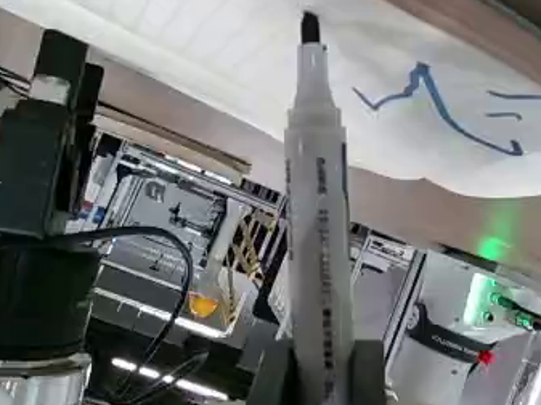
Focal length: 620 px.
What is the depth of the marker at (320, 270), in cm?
13.7
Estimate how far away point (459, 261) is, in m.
0.936
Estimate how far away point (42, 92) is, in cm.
29.9
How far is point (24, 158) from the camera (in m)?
0.283
